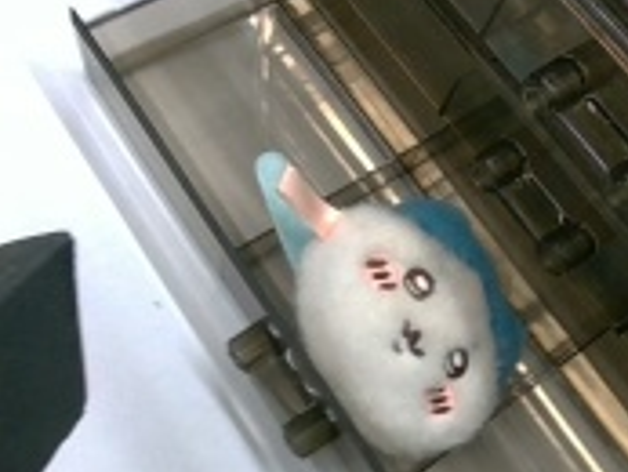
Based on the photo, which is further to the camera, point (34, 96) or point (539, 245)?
point (34, 96)

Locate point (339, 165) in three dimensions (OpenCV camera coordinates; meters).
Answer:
(0.008, -0.021, 0.239)

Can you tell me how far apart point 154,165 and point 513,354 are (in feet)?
0.36

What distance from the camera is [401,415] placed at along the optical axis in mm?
183

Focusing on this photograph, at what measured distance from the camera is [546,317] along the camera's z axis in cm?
21.4

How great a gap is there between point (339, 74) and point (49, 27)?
9.1 centimetres

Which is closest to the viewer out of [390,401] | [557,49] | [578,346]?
[557,49]

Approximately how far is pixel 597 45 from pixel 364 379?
0.09 metres

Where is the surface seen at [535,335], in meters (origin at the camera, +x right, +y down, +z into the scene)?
(0.062, 0.028, 0.219)

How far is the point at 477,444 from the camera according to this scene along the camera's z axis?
0.694 ft

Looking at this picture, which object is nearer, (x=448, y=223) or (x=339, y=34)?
(x=448, y=223)

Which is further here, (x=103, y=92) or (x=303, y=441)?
(x=103, y=92)

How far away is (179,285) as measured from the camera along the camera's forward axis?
22.1 centimetres

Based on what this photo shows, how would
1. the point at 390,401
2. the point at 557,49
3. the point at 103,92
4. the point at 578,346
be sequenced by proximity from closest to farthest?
the point at 557,49
the point at 390,401
the point at 578,346
the point at 103,92

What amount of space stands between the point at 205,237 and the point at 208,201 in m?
0.01

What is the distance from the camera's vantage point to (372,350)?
18.1 centimetres

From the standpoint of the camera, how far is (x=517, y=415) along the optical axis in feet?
0.71

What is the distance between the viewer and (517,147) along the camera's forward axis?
187mm

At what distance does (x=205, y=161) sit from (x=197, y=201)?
1.43 inches

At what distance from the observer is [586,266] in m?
0.19

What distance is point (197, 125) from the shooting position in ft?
0.78

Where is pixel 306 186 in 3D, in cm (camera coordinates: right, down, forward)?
(-0.1, -1.2, 19.5)

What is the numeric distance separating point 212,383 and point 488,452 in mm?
76
